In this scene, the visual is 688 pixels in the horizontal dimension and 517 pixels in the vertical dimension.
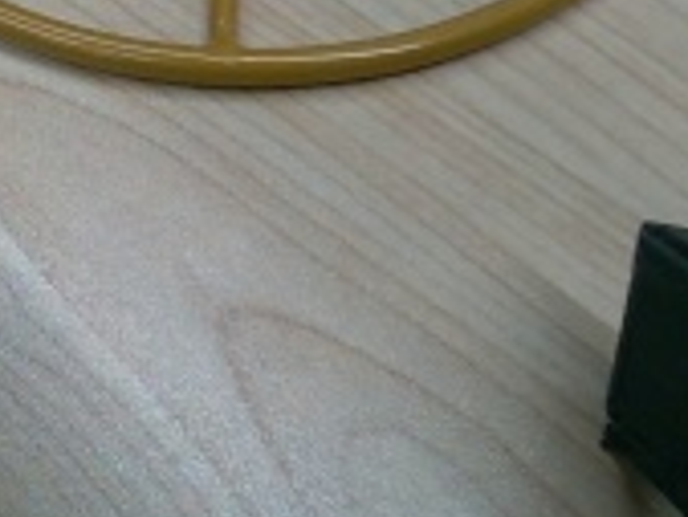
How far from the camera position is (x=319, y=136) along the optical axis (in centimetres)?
11.8

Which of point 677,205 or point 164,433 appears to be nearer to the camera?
point 164,433

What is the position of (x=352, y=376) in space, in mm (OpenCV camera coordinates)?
(0, 13, 104)

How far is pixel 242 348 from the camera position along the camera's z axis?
10.3cm

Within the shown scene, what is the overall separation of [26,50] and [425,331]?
65 mm

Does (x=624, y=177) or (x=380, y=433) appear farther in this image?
(x=624, y=177)

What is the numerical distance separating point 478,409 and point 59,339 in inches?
1.90

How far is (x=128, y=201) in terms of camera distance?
0.357ft

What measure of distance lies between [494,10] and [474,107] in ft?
0.05

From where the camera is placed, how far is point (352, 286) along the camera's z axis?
4.29 inches

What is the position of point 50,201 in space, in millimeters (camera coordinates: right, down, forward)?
(-37, -7, 107)

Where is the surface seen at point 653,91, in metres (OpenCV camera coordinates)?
(0.041, -0.023, 0.129)

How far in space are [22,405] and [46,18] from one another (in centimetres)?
5.5

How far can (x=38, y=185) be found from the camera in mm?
108

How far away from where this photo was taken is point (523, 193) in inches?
4.67

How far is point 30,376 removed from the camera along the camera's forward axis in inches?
3.83

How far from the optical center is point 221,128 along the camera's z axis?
0.380 feet

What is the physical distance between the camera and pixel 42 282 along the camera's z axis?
0.10 m

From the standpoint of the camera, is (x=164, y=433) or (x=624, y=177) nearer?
(x=164, y=433)
